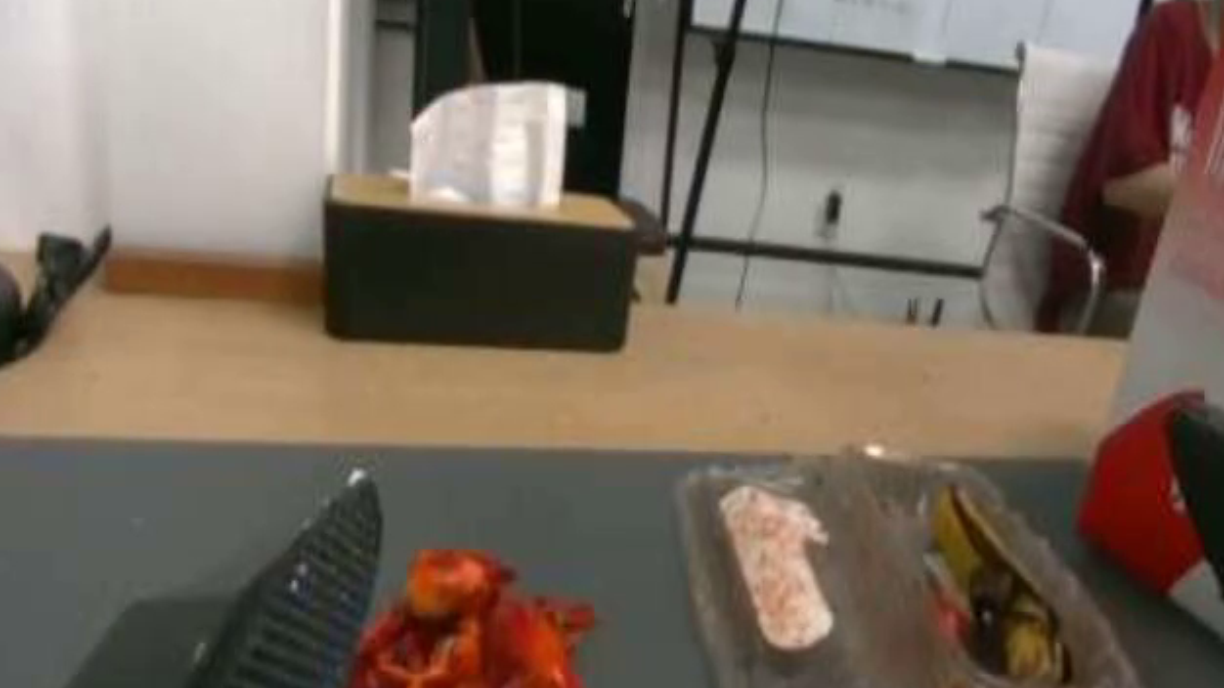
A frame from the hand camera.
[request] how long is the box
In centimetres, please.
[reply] Roughly 22.5 centimeters at its longest.
